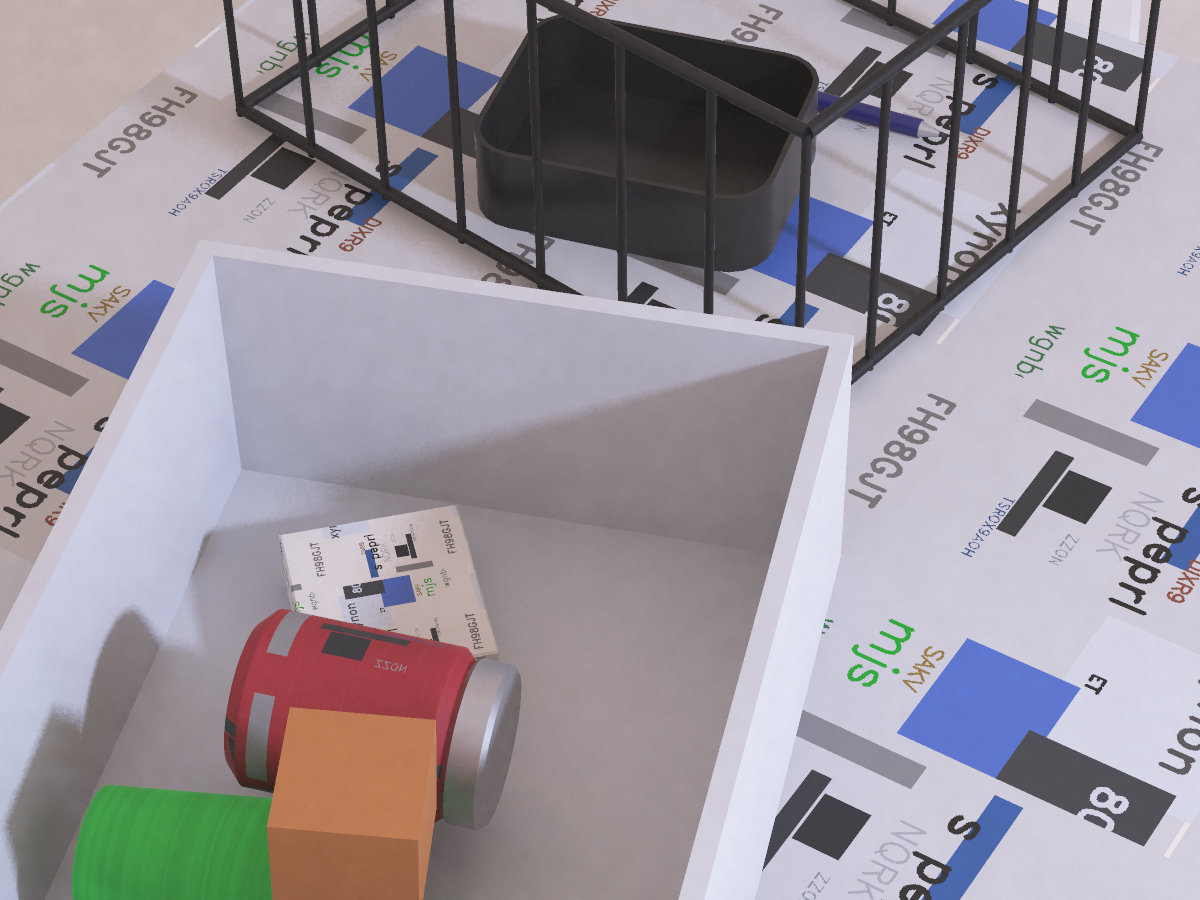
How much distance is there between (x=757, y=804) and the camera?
3.529ft

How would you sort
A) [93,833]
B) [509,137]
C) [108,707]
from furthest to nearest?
[509,137] → [108,707] → [93,833]

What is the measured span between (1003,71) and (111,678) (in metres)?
0.554

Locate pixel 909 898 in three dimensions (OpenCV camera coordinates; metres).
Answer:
(0.113, 0.163, 1.115)

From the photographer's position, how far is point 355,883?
100.9 centimetres

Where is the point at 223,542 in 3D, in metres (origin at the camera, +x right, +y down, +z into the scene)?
(-0.153, 0.038, 1.246)

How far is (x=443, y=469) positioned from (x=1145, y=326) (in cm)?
32.1

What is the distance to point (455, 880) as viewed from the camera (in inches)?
44.09

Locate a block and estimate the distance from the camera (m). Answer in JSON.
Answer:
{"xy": [352, 807], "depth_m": 0.996}

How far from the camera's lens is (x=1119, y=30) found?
2.016m

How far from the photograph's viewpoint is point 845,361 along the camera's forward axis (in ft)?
3.758

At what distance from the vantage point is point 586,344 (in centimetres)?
118.1

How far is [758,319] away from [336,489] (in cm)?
20.8

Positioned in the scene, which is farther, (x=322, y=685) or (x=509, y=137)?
(x=509, y=137)

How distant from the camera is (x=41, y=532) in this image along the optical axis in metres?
1.255

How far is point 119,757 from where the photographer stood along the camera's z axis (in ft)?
3.820

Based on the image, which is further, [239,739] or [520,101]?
[520,101]

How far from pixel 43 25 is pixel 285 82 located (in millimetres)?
1412
